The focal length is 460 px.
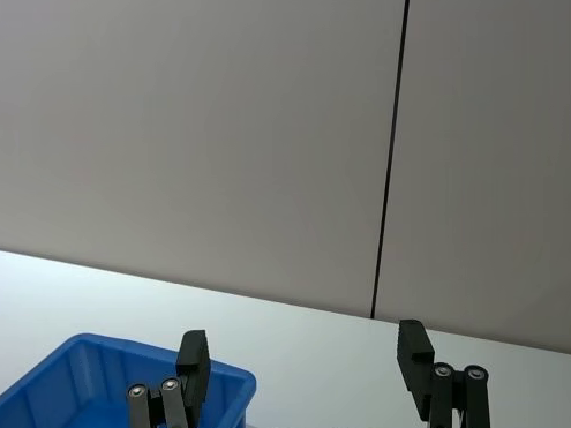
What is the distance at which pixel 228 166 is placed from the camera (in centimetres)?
55.5

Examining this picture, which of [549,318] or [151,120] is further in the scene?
[151,120]

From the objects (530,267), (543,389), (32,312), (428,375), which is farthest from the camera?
(32,312)

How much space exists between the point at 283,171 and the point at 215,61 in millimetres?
145

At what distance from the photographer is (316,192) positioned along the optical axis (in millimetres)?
532

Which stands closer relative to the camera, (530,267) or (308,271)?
(530,267)

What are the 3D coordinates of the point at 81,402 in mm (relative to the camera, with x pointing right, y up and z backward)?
(-185, -171, -407)

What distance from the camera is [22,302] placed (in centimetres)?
56.6

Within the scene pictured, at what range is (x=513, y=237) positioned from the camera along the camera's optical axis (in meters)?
0.480

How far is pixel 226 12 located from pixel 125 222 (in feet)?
1.019

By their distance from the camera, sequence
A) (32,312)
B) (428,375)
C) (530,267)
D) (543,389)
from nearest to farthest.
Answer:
(428,375)
(543,389)
(530,267)
(32,312)

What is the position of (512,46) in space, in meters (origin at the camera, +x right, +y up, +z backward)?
(0.211, 0.155, -0.420)

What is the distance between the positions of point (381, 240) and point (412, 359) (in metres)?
0.382

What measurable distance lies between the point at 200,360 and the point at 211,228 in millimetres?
440

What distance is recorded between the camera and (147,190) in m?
0.603

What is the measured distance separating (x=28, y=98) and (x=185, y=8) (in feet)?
0.863

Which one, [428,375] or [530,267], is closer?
[428,375]

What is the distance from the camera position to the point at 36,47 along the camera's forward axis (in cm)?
57.3

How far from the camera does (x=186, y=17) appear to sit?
50.8 cm

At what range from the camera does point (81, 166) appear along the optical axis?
24.49 inches

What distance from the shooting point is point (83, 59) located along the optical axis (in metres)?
0.564

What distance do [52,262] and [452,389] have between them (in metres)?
0.643

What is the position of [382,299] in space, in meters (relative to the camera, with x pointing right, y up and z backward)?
(0.119, -0.105, -0.554)
